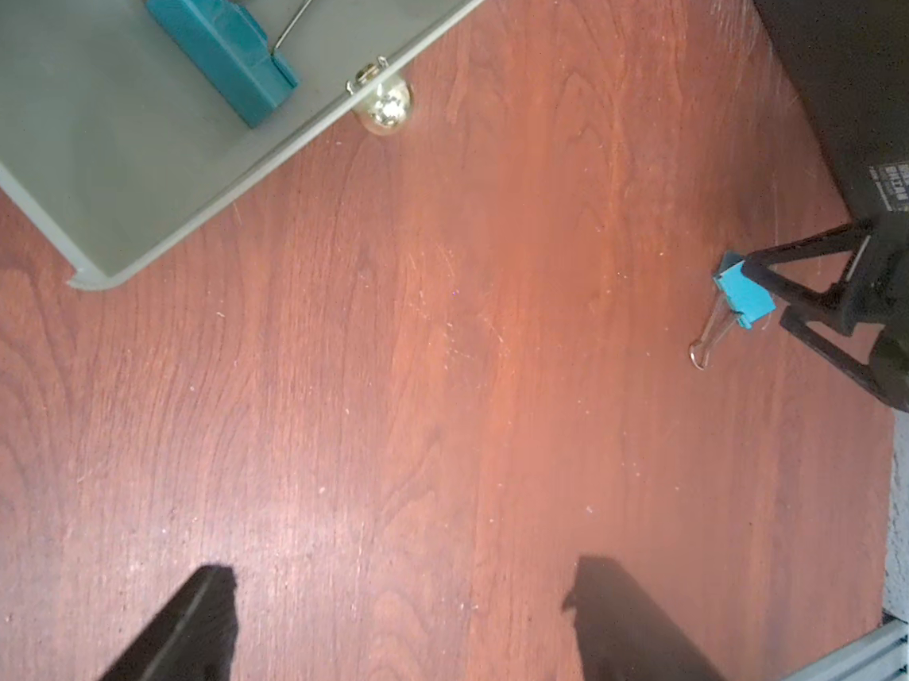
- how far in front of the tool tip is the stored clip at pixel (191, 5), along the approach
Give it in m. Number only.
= 0.144
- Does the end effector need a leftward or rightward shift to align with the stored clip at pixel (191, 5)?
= left
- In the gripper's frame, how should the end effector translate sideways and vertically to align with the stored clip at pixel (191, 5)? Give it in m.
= left: 0.077, then up: 0.082
